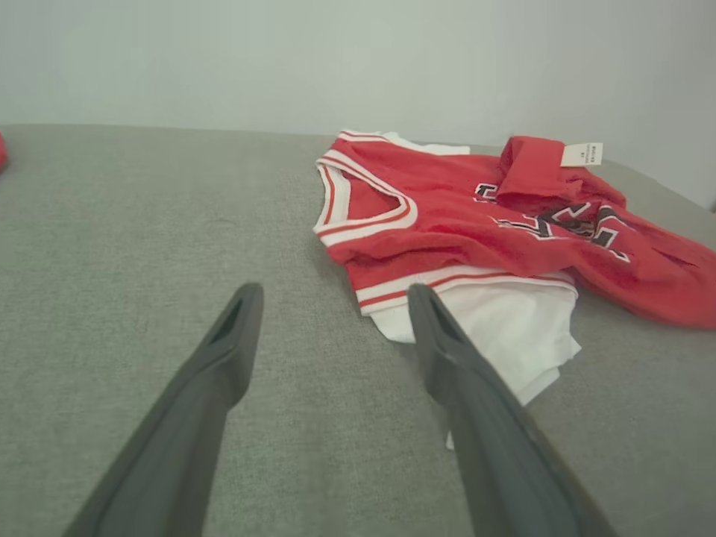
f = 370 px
Q1. What's the depth to the spot at column 653, row 318?
A: 27.0 centimeters B: 14.4 centimeters
A1. A

Q2. what depth is the spot at column 603, row 359 at
A: 24.0 centimeters B: 14.5 centimeters
A2. A

Q3. Is it the spot at column 86, row 114 or the spot at column 444, row 99 that's farther from the camera?
A: the spot at column 444, row 99 B: the spot at column 86, row 114
A3. A

Q4. Looking at this photo, what's the depth of the spot at column 36, row 66?
A: 29.5 centimeters B: 19.2 centimeters C: 45.1 centimeters
A4. C

Q5. The spot at column 677, row 198 — depth?
A: 50.6 centimeters B: 27.8 centimeters
A5. A

Q6. How far is the spot at column 603, row 359 to the spot at column 444, row 99?
A: 544.1 centimeters B: 58.8 centimeters C: 123.4 centimeters D: 259.1 centimeters
A6. B

